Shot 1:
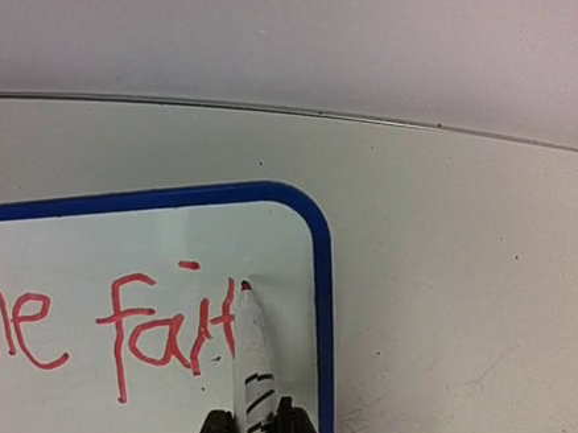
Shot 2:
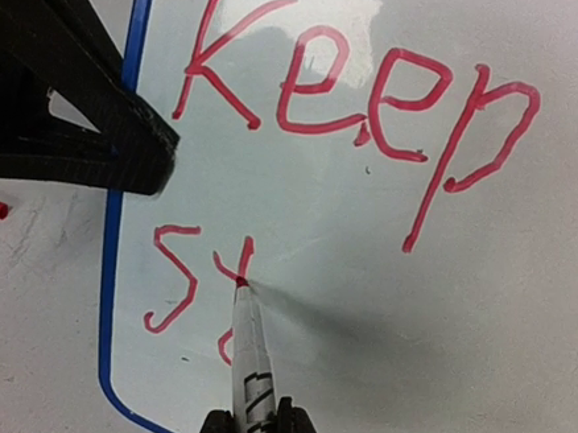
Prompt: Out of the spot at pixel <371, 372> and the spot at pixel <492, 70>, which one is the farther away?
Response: It would be the spot at pixel <371, 372>.

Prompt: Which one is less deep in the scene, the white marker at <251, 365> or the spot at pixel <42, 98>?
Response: Going with the white marker at <251, 365>.

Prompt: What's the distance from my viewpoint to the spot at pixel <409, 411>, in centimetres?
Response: Roughly 14 centimetres.

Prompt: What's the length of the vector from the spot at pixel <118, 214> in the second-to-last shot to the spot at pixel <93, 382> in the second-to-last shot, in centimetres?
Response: Looks like 7 centimetres.

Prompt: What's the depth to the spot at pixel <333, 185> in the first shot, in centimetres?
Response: 45 centimetres, roughly.

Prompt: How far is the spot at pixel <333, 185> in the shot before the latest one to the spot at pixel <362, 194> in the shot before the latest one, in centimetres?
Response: Estimated: 3 centimetres.

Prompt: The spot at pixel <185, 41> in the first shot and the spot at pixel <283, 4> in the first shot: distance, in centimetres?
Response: I get 15 centimetres.

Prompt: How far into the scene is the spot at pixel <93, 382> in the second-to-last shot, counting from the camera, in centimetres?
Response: Maybe 16 centimetres.

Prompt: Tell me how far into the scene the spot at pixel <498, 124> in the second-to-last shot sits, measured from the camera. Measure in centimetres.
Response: Roughly 53 centimetres.

